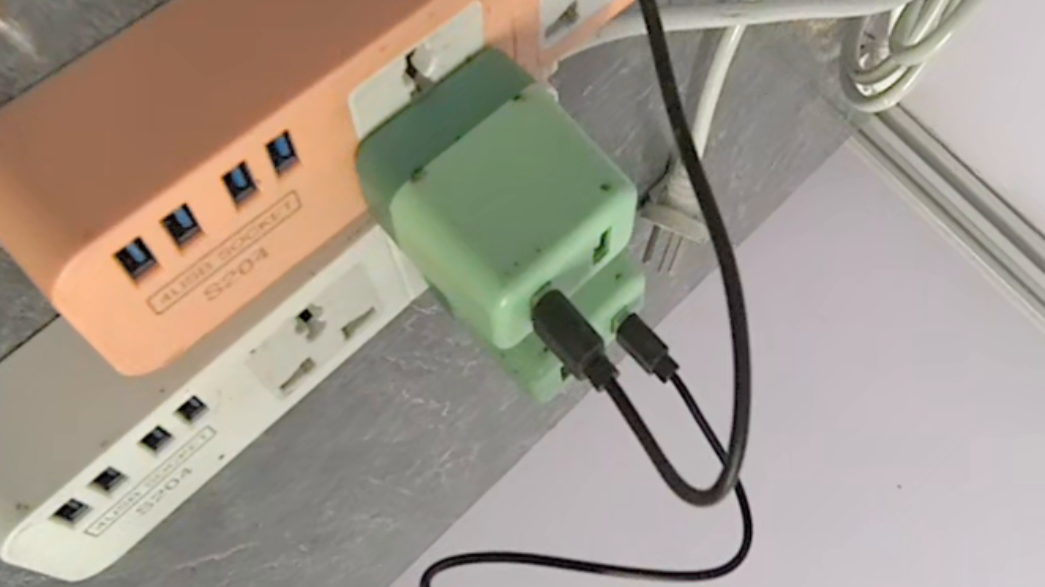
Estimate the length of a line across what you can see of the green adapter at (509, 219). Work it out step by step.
True size ≈ 4.3 cm
Edges: (435, 286), (594, 144)
Size in pixels = √((594 − 435)² + (286 − 144)²) = 213 px
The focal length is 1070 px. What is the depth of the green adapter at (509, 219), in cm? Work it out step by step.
Depth = focal length × true size ÷ size in pixels = 1070 × 4.3 ÷ 213 = 21.6 cm
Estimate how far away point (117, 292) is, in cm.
19.4
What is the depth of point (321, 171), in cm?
21.7
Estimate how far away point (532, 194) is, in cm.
21.8
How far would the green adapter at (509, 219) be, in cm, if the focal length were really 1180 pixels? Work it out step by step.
Depth = focal length × true size ÷ size in pixels = 1180 × 4.3 ÷ 213 = 23.8 cm
